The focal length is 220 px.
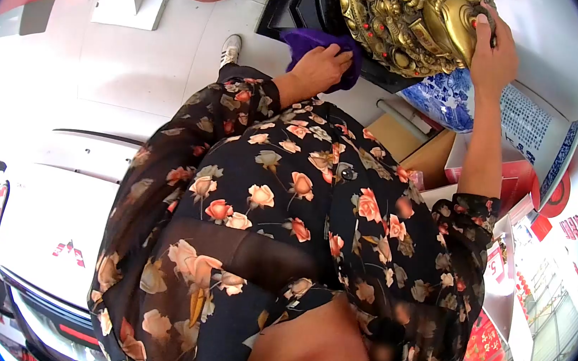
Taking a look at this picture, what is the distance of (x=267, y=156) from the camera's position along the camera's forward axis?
0.608ft

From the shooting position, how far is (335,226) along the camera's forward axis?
17.9 cm

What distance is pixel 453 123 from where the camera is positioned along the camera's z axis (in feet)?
1.754

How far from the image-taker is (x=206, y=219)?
0.479 ft

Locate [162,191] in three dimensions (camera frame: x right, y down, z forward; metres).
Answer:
(-0.108, 0.010, 0.166)

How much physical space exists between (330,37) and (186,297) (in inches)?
18.57

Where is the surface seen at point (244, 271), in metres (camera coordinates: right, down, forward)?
(-0.030, 0.063, 0.139)

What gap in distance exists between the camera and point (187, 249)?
13.1 cm

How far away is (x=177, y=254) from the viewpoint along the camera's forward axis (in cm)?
12.6

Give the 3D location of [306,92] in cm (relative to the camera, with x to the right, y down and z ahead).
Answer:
(3.2, -16.2, 38.0)

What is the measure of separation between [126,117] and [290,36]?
133.6 centimetres

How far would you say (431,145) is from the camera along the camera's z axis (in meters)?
0.847

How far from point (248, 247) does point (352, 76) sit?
396 mm

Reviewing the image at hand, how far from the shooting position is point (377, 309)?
0.142 m

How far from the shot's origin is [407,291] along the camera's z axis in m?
0.163

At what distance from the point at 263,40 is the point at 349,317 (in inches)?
52.59
